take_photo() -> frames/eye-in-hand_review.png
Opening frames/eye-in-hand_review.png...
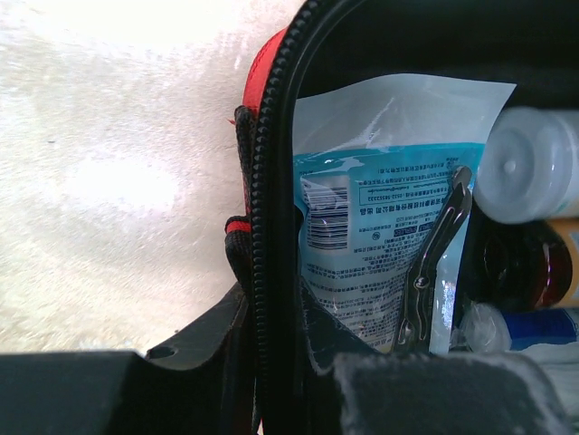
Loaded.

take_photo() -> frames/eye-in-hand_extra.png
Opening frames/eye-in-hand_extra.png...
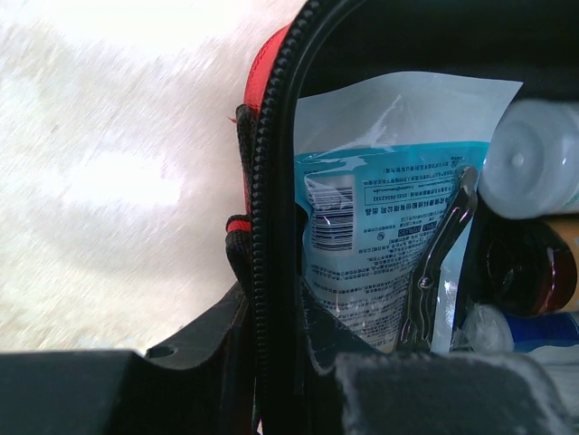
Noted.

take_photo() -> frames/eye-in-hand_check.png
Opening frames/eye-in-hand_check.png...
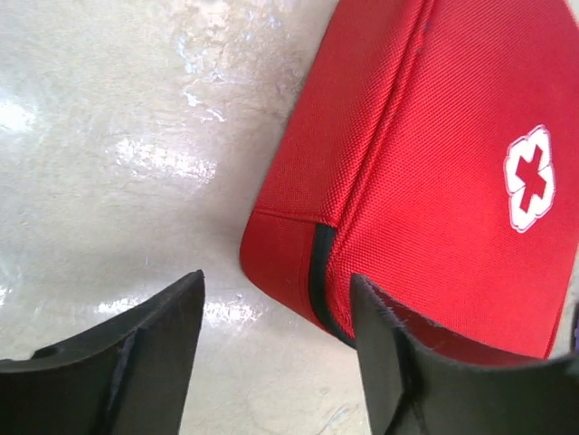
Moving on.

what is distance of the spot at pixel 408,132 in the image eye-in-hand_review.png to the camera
13.5 centimetres
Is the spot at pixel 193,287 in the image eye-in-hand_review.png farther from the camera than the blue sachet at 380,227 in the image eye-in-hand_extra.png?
yes
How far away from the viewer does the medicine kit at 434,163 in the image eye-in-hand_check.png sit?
17.0 centimetres
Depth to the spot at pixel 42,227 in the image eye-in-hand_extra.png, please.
14.8 centimetres
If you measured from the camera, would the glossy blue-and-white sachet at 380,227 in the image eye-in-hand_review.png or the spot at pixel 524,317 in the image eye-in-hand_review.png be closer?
the glossy blue-and-white sachet at 380,227 in the image eye-in-hand_review.png
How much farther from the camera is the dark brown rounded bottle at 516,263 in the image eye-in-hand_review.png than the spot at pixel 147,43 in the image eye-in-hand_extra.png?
2.8 centimetres
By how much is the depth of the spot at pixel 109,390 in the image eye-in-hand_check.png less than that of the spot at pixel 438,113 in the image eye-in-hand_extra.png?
6.5 centimetres
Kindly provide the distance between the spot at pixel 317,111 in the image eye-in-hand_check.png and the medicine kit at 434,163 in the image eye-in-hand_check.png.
7.1 centimetres
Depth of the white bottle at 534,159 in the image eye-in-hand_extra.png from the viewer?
14.4 centimetres
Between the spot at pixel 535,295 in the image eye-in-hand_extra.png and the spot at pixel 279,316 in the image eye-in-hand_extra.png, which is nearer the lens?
the spot at pixel 279,316 in the image eye-in-hand_extra.png
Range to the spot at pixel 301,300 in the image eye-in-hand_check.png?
16.5 centimetres
